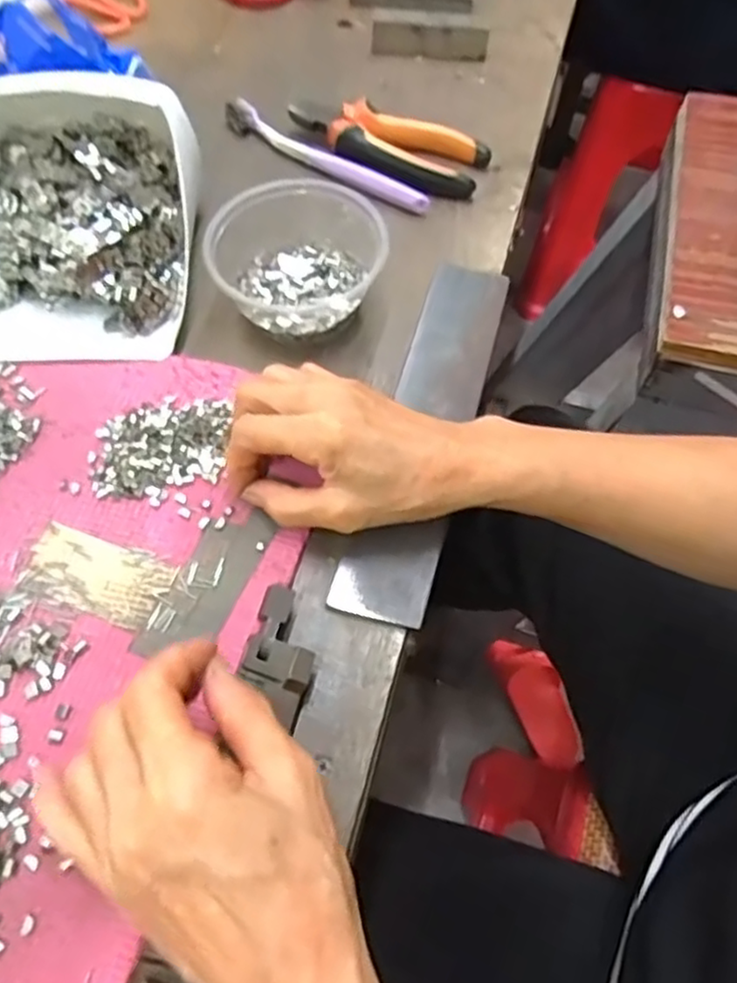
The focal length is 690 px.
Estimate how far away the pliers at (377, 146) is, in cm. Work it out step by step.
Edge pixels: (288, 106), (475, 188)
Real size across the view ≈ 15.1 cm
Apparent size = sqrt((475 - 288)^2 + (188 - 106)^2) = 204 px
Distance from the camera = focal length * real size / apparent size = 690 * 15.1 / 204 = 51.1 cm
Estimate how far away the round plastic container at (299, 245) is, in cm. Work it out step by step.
Edge pixels: (202, 256), (388, 256)
Real size across the view ≈ 11.6 cm
Apparent size = 388 - 202 = 186 px
Distance from the camera = focal length * real size / apparent size = 690 * 11.6 / 186 = 43.0 cm
